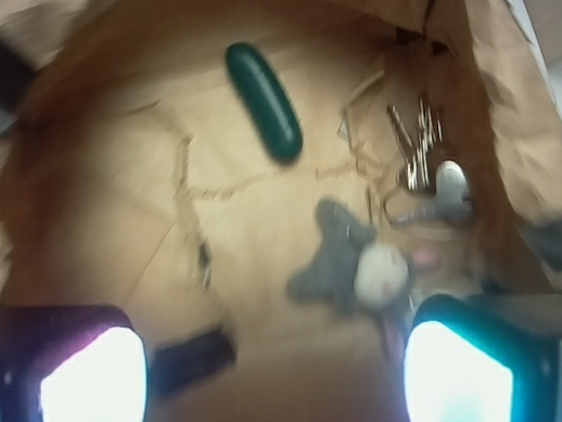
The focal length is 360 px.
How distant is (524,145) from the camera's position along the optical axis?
0.123m

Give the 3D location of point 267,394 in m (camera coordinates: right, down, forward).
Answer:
(-0.008, 0.107, 0.207)

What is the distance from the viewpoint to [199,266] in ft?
0.707

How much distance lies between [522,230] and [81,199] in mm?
225

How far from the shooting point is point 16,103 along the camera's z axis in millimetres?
127

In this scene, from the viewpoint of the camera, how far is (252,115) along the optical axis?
21.5 cm

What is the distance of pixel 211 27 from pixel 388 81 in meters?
0.116

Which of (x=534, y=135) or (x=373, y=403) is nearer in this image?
(x=534, y=135)

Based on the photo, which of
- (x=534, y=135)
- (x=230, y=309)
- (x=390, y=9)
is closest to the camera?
(x=534, y=135)

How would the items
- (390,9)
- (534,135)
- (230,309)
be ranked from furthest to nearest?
(230,309) → (390,9) → (534,135)

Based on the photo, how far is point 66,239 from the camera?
21.0 centimetres

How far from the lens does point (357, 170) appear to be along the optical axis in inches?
9.07

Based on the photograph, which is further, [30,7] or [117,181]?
[117,181]

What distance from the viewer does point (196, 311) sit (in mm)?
214

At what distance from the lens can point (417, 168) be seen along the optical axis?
0.752 ft

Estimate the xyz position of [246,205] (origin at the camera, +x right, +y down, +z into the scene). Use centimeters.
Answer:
(-2.1, -0.3, 22.3)

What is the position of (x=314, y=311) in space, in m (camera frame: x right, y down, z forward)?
(0.019, 0.059, 0.210)

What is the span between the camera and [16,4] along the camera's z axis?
121 millimetres

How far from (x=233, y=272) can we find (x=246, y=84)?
113 millimetres

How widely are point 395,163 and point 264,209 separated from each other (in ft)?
0.294

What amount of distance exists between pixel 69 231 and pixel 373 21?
0.756ft

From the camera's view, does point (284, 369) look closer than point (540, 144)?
No

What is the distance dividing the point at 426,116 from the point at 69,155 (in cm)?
22.5
